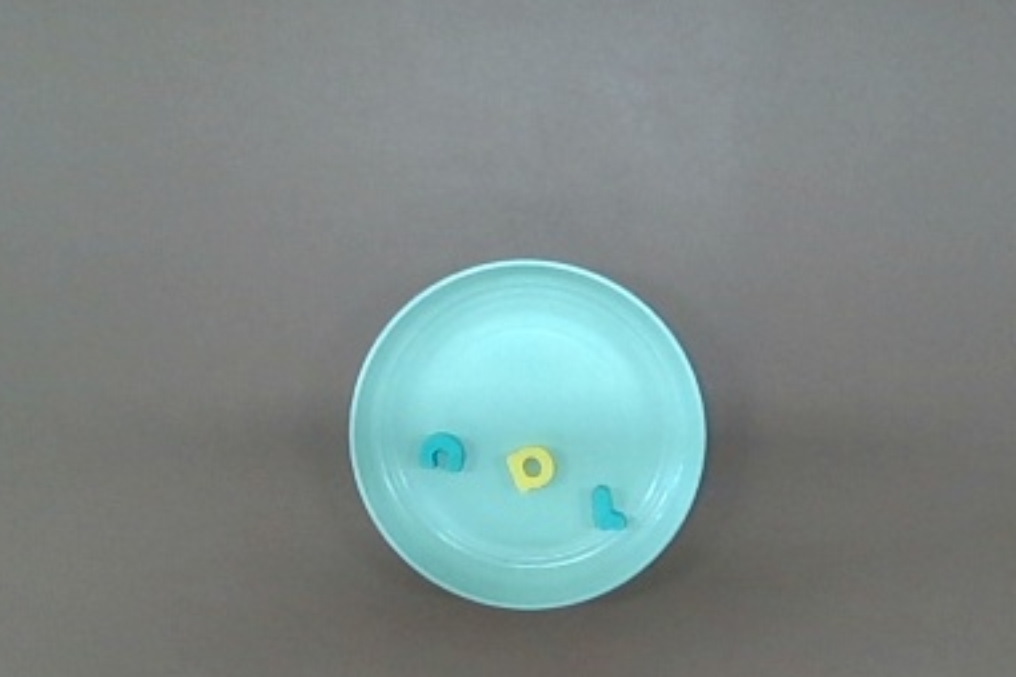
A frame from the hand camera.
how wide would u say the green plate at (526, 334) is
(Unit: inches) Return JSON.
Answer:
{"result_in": 7.7}
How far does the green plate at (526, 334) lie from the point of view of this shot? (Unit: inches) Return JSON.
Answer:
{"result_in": 22.9}
